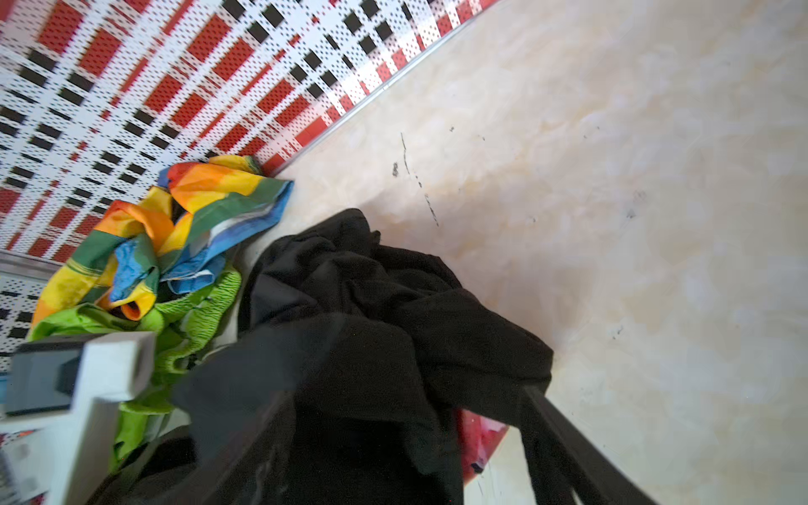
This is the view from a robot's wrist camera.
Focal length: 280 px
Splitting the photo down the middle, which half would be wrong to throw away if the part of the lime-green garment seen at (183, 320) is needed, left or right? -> left
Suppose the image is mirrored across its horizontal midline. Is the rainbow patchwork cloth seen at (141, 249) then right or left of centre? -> left
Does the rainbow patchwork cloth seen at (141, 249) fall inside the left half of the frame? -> yes
